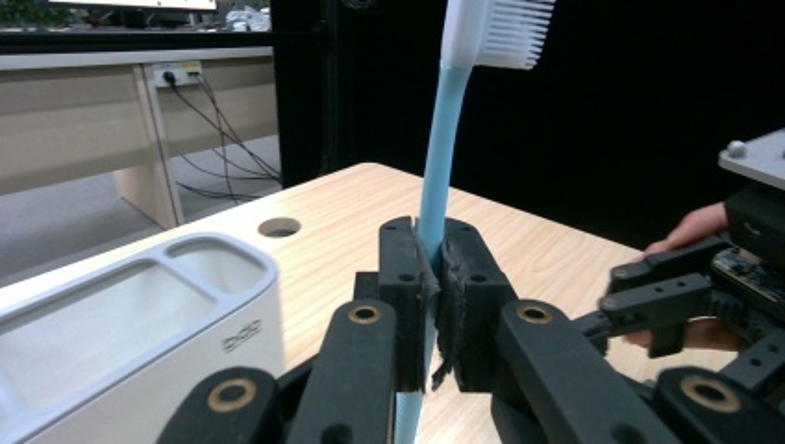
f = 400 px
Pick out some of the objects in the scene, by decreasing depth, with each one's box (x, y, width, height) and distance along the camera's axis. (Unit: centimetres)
- white power outlet: [152, 61, 50, 28], 139.6 cm
- wooden desk: [0, 48, 278, 181], 120.5 cm
- wooden desk: [0, 163, 731, 279], 50.2 cm

